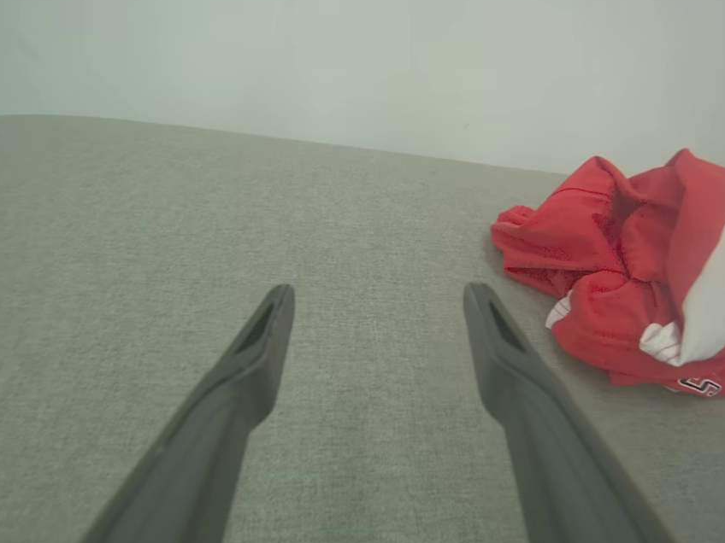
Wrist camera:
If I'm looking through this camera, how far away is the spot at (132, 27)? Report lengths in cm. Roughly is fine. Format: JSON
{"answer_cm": 52}

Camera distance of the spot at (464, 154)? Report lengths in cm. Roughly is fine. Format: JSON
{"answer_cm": 66}

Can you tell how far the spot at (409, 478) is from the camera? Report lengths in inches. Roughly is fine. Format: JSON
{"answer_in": 7}

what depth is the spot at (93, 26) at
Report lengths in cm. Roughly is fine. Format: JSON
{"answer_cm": 52}

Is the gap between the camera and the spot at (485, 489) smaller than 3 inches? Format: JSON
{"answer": false}

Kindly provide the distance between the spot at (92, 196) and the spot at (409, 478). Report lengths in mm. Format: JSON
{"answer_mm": 285}

